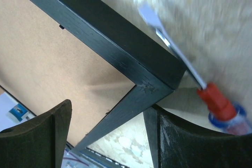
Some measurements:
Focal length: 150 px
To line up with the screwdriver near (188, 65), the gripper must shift right.
